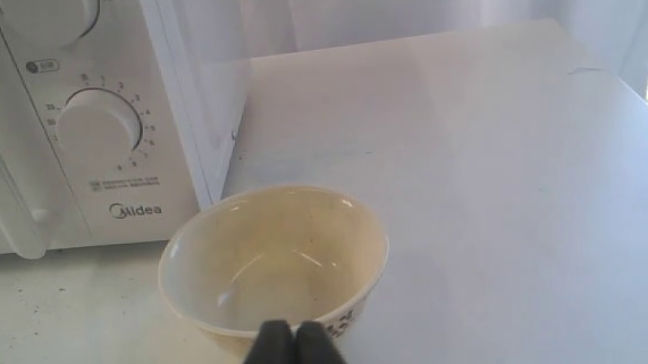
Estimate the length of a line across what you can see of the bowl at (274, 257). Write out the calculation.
True size ≈ 12.7 cm
Edge pixels: (159, 274), (389, 247)
Apparent size = √((389 − 159)² + (274 − 247)²) = 232 px
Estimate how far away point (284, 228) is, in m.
0.373
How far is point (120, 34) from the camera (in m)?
0.303
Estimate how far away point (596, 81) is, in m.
0.574
